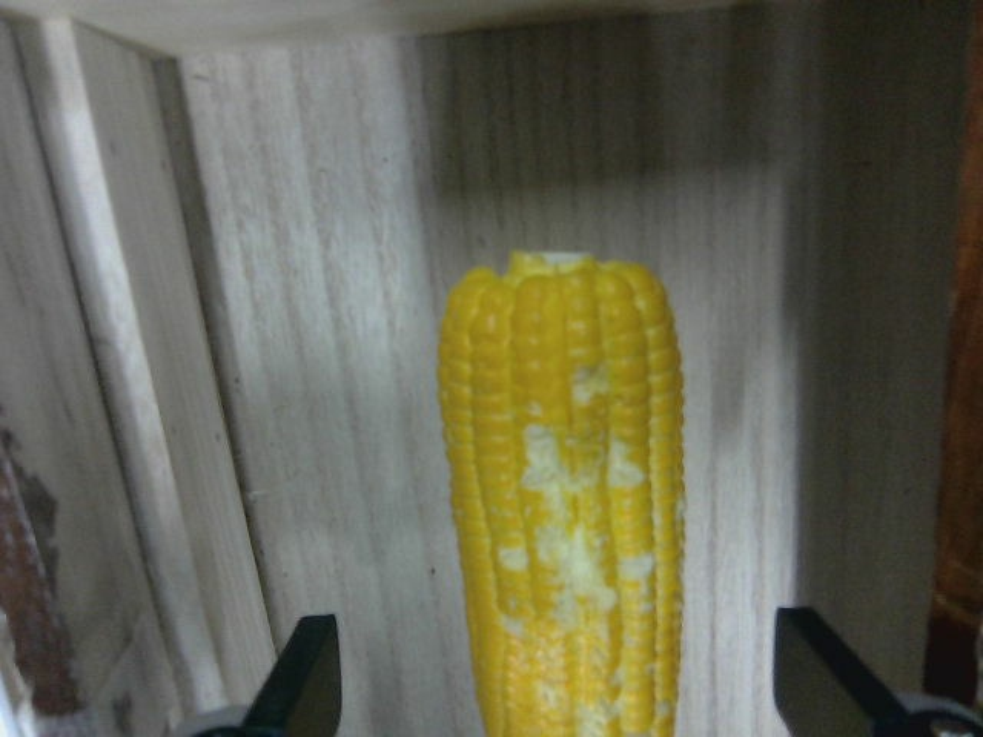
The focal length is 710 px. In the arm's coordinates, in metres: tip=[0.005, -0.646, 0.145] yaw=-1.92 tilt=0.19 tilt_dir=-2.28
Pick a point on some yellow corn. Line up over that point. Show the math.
Yellow corn: at (561, 383)
Where the gripper would land: (550, 626)
Offset right in the picture ≈ -0.007 m
Offset up in the picture ≈ 0.062 m
Picture right, in the arm's axes = (cos(yaw), sin(yaw)) = (cos(-1.92), sin(-1.92)) = (-0.342, -0.940)
Picture up, in the arm's axes = (-sin(yaw), cos(yaw)) = (0.940, -0.342)
Move = offset right * picture right + offset up * picture up = -0.007 * (-0.342, -0.940) + 0.062 * (0.940, -0.342) = (0.061, -0.015) m
Target = tip + move = (0.005, -0.646) + (0.061, -0.015) = (0.066, -0.661) m
Length of the move = sqrt(0.061^2 + (-0.015)^2) = 0.063 m
Lined up before moving (within 0.02 m)? 0.063 >= 0.02, so no
